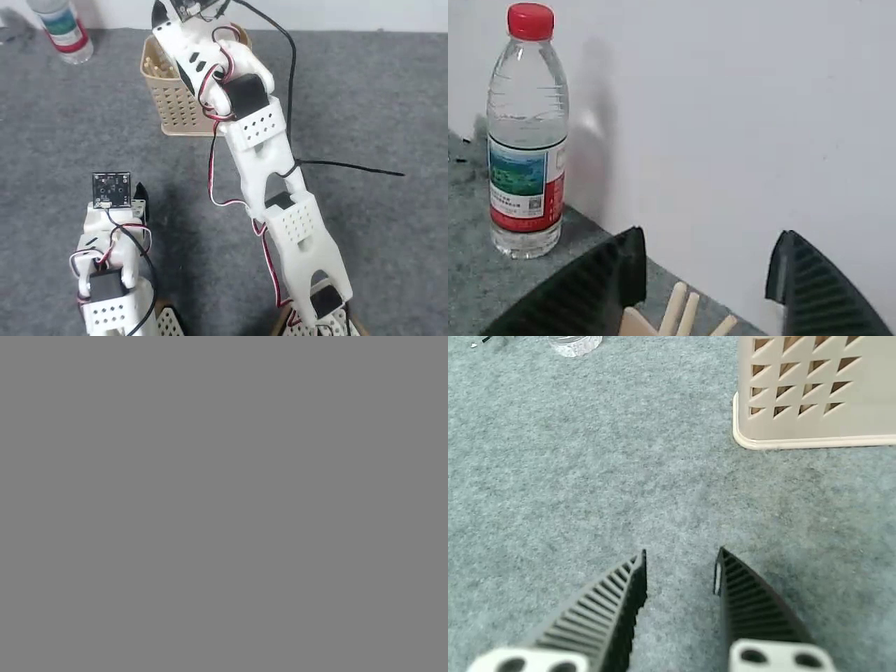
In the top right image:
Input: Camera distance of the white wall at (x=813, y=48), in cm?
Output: 30.8 cm
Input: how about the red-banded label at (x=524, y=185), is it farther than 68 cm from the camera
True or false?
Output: false
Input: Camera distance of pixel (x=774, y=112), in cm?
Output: 34.2 cm
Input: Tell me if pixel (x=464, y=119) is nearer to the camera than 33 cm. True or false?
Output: false
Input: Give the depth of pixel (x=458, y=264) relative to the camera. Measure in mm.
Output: 415 mm
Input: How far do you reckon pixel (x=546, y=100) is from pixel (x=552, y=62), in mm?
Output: 27 mm
